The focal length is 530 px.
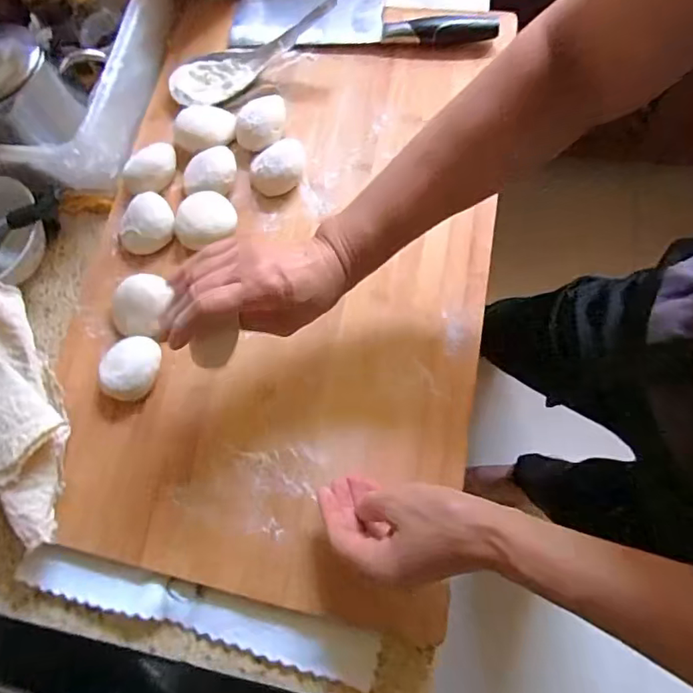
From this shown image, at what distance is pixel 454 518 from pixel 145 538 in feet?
0.904

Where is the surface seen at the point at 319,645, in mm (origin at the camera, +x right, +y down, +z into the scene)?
(-24, 247, 462)

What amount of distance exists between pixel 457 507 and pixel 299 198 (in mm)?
338

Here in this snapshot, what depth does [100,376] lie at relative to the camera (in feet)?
1.600

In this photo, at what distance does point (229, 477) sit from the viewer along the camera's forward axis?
49.2 centimetres

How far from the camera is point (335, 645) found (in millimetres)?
464

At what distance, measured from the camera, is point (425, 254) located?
0.519 metres

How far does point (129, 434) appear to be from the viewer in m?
0.502

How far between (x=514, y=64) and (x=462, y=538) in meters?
0.310

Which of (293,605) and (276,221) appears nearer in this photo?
(293,605)

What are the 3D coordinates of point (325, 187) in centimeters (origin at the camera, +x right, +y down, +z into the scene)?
(-2.4, -17.0, 55.3)

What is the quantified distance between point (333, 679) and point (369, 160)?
18.90 inches

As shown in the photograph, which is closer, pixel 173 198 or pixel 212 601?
pixel 212 601

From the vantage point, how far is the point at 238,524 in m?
0.476

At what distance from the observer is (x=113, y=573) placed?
1.588 ft

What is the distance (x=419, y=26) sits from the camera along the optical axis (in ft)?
1.880

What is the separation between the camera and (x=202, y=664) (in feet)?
1.536

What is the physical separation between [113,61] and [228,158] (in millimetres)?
156

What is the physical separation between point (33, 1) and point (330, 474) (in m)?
0.588

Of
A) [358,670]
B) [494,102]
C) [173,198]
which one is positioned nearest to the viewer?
[494,102]

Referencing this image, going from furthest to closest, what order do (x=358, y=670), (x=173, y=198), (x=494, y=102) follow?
1. (x=173, y=198)
2. (x=358, y=670)
3. (x=494, y=102)

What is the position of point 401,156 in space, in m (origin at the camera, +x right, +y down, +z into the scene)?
(0.041, -0.144, 0.396)

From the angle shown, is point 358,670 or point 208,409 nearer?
point 358,670
